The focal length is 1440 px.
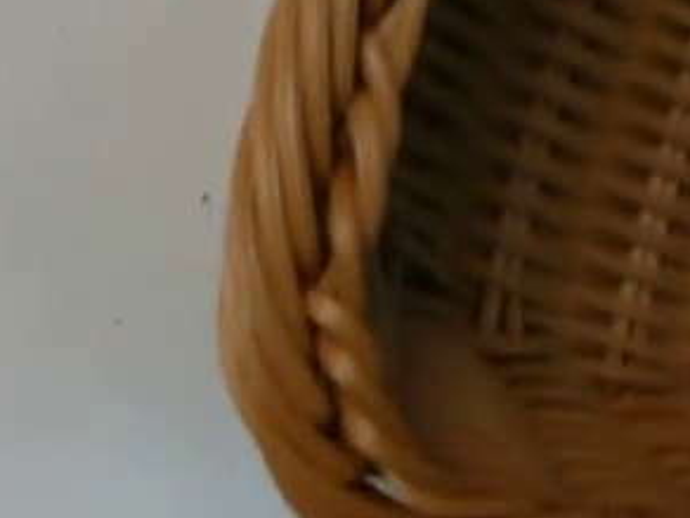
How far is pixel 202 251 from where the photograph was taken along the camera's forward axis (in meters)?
0.211

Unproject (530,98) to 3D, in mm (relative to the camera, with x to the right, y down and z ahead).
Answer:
(28, -24, 222)

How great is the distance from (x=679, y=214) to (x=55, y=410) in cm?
10.3

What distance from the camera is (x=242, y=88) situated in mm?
213

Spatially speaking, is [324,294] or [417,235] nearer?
[324,294]

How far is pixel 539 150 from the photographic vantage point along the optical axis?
0.732 feet

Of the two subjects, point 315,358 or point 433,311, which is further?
point 433,311

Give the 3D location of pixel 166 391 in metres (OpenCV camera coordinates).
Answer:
(-0.026, 0.019, 0.210)

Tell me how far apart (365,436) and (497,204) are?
0.064 m

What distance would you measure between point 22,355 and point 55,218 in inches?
0.77

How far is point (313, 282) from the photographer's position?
168mm

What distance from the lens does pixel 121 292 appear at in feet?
0.678

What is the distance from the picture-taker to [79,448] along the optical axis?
0.205 meters

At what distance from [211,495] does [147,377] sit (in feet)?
0.067

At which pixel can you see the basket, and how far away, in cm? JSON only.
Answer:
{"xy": [625, 235], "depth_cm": 22.9}

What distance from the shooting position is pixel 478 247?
0.718 ft

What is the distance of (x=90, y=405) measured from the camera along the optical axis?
205 millimetres
